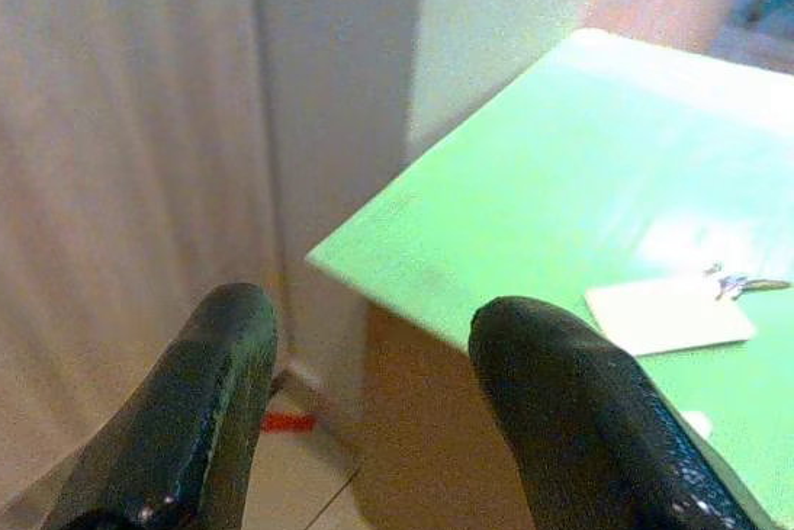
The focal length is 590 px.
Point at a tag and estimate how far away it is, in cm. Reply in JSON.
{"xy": [666, 312], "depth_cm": 35.3}
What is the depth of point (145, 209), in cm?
50.0
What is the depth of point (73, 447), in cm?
57.7
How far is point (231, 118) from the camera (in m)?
0.522
